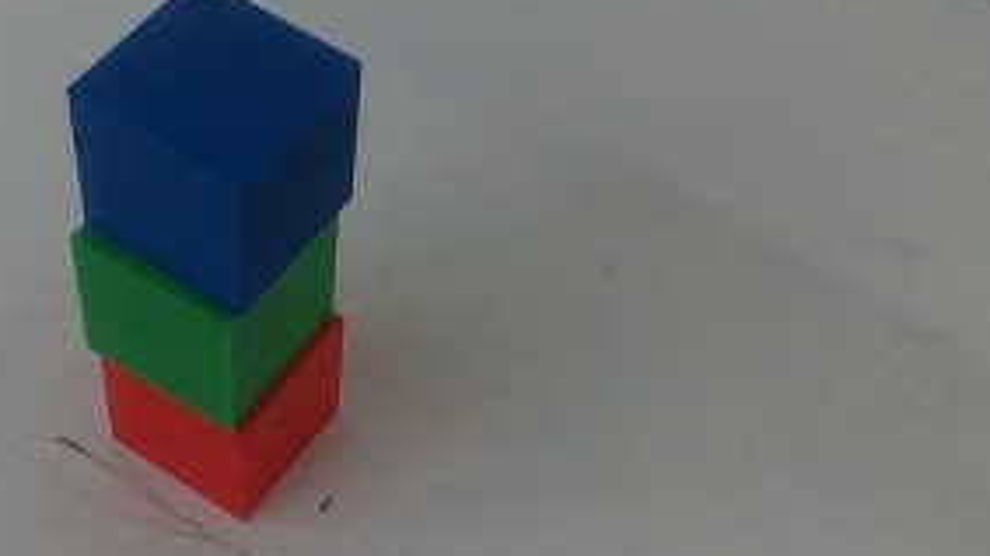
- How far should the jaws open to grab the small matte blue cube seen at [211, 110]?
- 2.8 inches.
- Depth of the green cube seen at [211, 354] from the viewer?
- 16.1 inches.
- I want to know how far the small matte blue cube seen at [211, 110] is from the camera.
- 14.2 inches.
